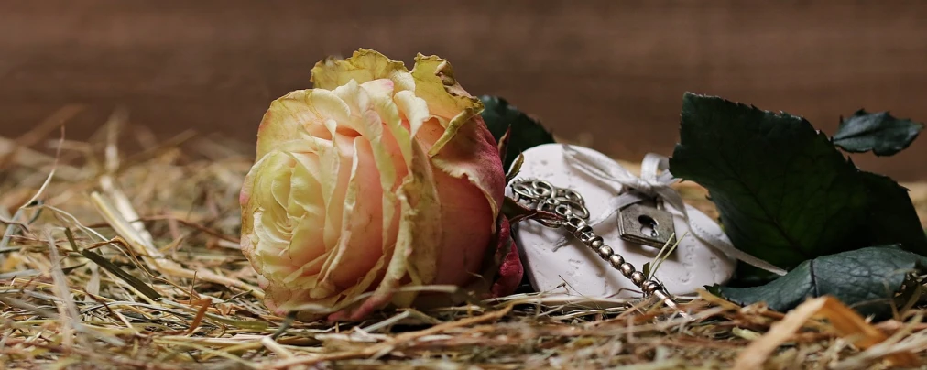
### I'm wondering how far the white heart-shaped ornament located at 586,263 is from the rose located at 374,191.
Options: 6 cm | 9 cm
6 cm

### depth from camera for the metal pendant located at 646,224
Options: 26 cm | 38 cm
26 cm

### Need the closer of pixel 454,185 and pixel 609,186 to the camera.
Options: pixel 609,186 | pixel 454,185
pixel 454,185

